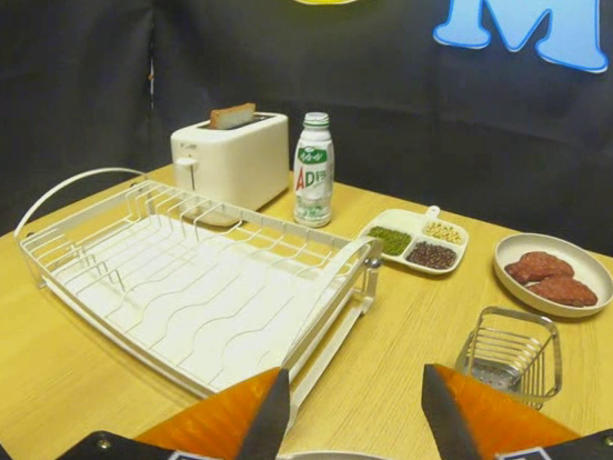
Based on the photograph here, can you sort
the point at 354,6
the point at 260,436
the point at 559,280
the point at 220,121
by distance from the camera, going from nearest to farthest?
the point at 260,436
the point at 559,280
the point at 220,121
the point at 354,6

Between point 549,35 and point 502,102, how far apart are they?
18.8cm

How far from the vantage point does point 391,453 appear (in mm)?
235

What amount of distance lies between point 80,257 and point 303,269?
13.03 inches

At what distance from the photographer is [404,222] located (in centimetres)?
58.2

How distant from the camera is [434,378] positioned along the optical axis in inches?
4.91

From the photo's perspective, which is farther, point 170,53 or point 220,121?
point 170,53

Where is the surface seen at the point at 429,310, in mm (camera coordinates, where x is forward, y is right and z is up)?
(406, 144, -111)

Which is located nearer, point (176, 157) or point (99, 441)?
point (99, 441)

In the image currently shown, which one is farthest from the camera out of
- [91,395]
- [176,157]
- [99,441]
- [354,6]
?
[354,6]

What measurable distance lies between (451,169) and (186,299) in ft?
1.83

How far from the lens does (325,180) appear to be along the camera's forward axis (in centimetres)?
54.3

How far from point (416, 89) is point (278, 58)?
0.33 meters

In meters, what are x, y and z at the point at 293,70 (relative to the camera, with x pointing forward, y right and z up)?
(0.739, -0.039, 0.404)

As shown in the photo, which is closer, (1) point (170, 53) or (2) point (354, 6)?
(2) point (354, 6)

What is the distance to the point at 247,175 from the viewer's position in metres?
0.55

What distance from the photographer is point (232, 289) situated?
423 mm

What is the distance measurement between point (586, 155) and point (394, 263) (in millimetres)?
450

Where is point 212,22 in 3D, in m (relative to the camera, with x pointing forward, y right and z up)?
(0.769, -0.263, 0.601)

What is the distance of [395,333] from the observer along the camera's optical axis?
372 mm

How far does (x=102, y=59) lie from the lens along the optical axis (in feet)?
2.63

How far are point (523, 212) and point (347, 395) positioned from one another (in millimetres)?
564

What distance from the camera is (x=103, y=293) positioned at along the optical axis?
401mm
